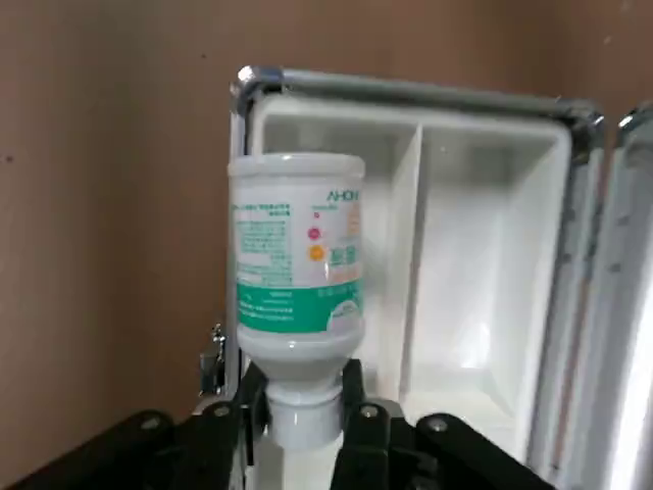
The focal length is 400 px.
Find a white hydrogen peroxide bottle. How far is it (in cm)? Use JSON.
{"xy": [296, 201], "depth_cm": 11.8}
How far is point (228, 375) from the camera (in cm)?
16.7
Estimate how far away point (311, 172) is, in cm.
11.6
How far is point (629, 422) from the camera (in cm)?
18.1
